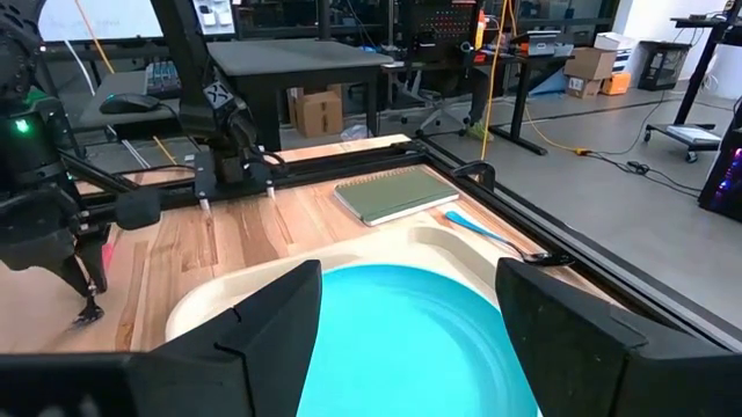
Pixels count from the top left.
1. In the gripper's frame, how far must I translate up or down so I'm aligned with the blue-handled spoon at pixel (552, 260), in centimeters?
17.5cm down.
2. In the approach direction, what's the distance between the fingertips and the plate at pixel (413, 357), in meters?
0.192m.
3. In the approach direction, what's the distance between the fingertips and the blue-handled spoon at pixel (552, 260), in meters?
0.340m.
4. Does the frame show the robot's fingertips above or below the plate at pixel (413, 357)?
Above.
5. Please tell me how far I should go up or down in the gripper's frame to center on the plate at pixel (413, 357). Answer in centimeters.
20.2cm down.
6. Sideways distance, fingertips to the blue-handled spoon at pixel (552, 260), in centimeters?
21.2cm right.
